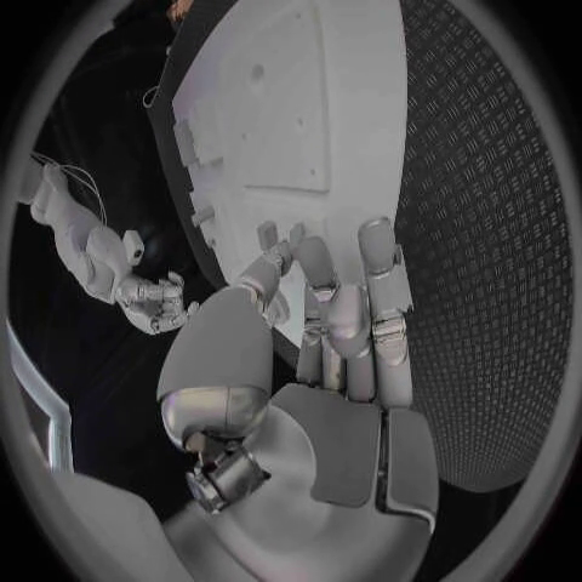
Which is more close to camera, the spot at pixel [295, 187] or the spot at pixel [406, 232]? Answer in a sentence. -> That would be the spot at pixel [406, 232].
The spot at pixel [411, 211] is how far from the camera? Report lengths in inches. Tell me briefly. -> 3.5 in or so.
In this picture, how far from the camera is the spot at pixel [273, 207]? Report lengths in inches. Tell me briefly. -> Close to 6.3 in.
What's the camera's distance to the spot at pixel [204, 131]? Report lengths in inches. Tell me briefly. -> 6.2 in from the camera.
